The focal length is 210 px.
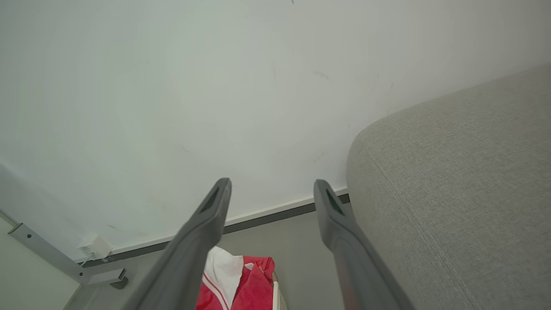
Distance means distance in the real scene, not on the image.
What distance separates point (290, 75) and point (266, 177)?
0.31 m

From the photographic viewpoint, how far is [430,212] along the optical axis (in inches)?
9.24

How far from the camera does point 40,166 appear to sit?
2.171 ft

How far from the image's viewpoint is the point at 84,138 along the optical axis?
0.60 metres

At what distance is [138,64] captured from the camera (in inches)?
19.41

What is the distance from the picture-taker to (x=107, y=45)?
469 mm

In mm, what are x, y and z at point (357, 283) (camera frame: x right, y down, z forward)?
(25, 33, 61)

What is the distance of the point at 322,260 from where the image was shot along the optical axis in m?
0.59

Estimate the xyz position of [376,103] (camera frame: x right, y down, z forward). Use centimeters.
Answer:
(26.4, -17.6, 53.6)

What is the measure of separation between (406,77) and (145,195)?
34.01 inches

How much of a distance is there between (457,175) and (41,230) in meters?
1.39

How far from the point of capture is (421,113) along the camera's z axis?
1.188 feet

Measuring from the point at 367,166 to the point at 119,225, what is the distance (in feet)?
3.03

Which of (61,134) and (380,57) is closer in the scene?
(380,57)

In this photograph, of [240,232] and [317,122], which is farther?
[240,232]

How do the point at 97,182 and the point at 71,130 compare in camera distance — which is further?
the point at 97,182

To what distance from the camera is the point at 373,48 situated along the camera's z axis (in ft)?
1.53

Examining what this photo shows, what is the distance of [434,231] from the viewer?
0.22 metres

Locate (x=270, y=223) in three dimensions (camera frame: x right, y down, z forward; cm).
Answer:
(-1.5, 19.3, 77.7)

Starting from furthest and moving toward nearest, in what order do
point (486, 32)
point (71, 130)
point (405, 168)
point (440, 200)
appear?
point (71, 130) > point (486, 32) > point (405, 168) > point (440, 200)

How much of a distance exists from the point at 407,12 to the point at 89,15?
692mm

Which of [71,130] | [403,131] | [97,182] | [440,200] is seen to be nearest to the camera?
[440,200]

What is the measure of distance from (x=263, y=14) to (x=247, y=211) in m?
0.58
